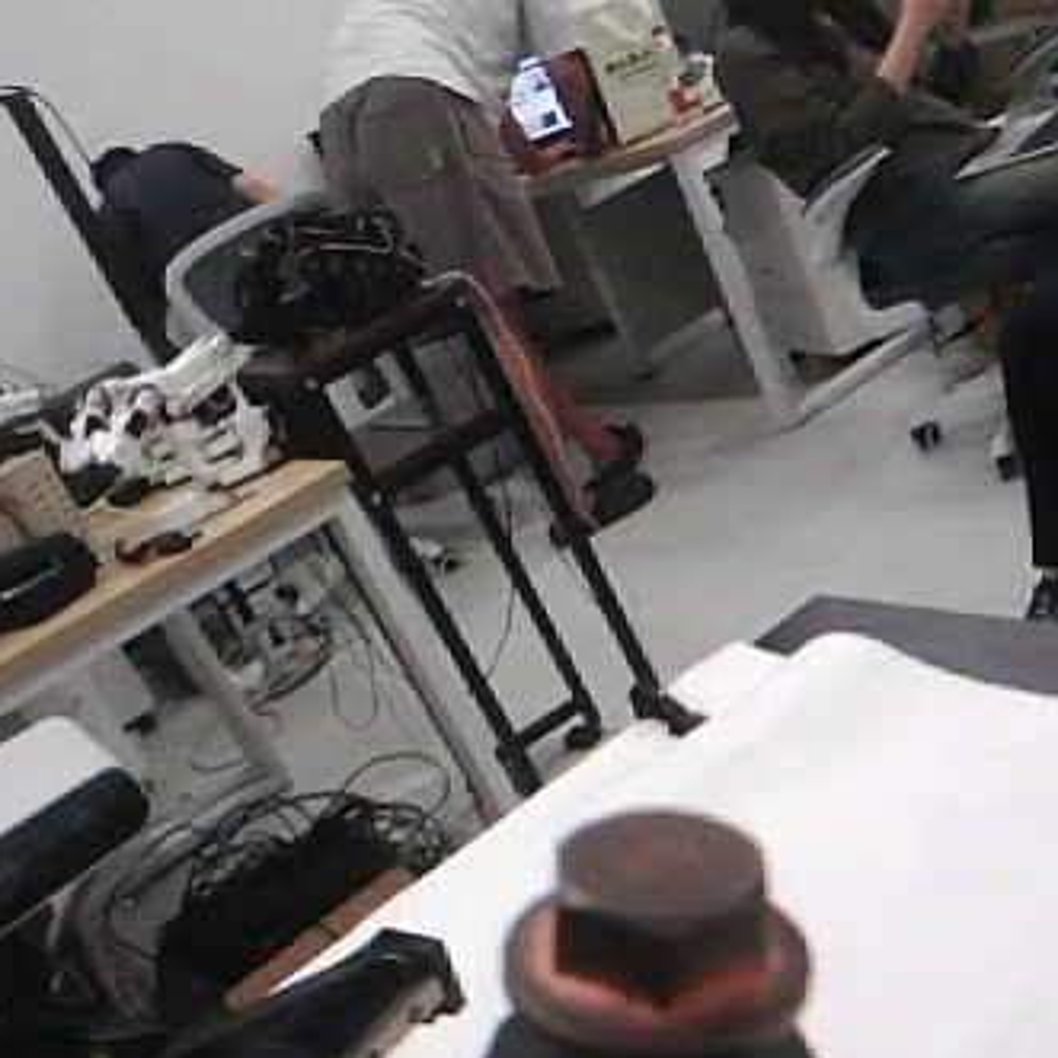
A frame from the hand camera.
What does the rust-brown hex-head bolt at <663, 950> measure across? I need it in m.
0.019
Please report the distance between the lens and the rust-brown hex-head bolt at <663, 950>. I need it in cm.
9.8
